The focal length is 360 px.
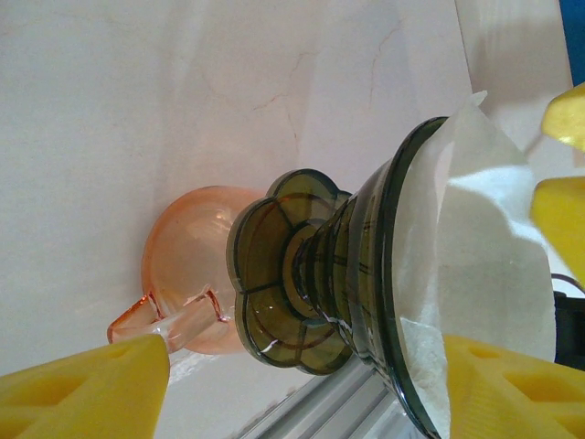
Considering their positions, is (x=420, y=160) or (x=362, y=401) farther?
(x=362, y=401)

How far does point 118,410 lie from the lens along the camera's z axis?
70 millimetres

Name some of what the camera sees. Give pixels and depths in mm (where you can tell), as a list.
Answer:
- pink glass cup (183, 246)
- dark olive glass dripper (315, 265)
- white paper coffee filter (466, 229): 96 mm

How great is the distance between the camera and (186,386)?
0.216 metres

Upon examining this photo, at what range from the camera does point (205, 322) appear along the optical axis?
155 mm

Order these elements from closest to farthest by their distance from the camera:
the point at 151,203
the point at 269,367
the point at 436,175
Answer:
1. the point at 436,175
2. the point at 151,203
3. the point at 269,367

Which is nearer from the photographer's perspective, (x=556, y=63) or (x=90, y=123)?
(x=90, y=123)

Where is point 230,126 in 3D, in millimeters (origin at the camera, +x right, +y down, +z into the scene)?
(-45, -67, 259)

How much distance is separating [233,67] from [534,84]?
0.552 metres

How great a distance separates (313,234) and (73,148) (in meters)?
0.135

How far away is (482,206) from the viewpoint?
0.100 metres

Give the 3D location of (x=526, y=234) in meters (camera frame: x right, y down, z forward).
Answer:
(0.073, 0.005, 0.112)

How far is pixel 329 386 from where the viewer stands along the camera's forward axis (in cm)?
29.9

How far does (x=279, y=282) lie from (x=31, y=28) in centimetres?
18.0

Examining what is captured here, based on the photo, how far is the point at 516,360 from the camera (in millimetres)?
74

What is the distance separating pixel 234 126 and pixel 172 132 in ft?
0.161

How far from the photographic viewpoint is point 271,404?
25.7 cm

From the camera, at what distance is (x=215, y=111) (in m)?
0.251
